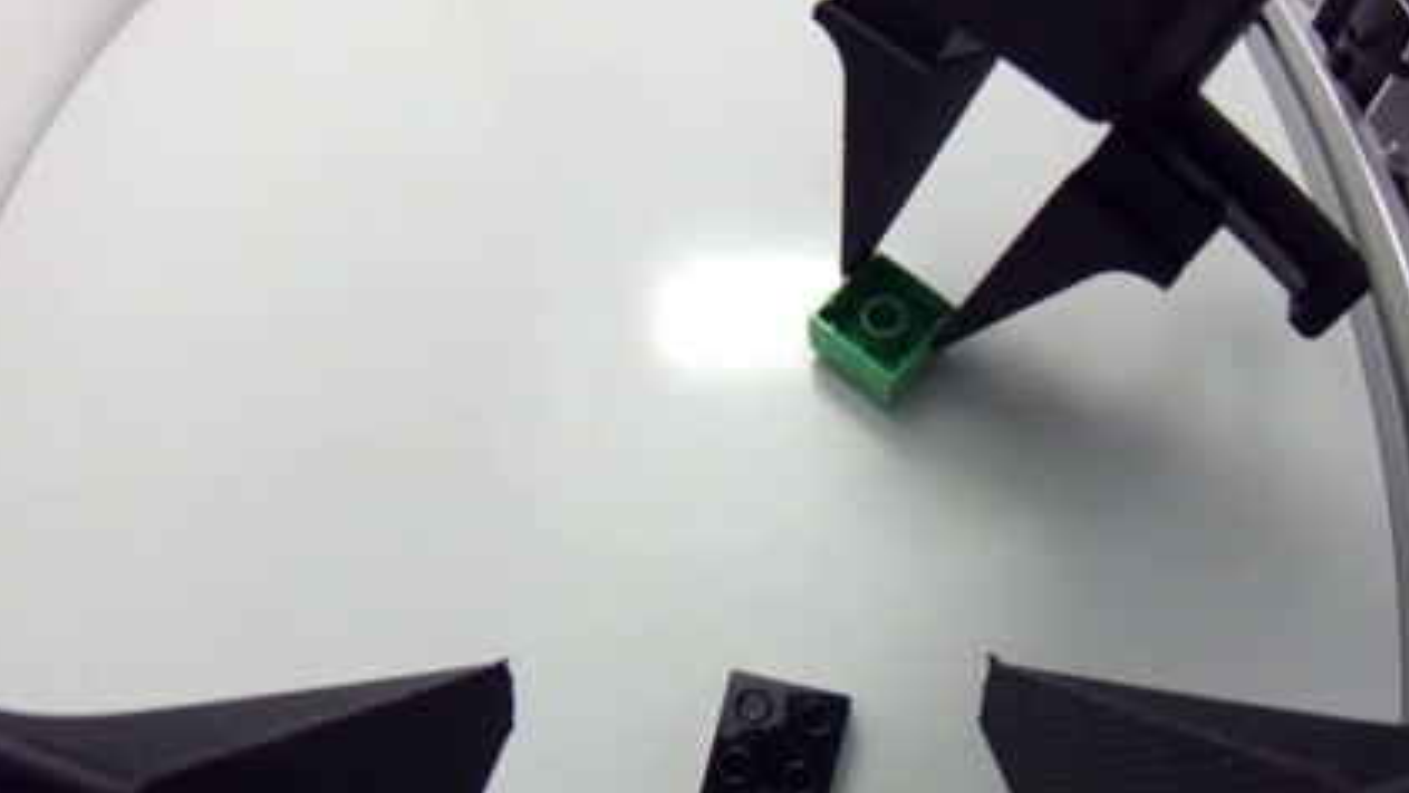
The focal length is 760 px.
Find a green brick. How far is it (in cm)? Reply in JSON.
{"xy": [885, 312], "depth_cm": 21.4}
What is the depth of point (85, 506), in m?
0.255
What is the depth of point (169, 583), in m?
0.236
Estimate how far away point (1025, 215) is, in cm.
24.0
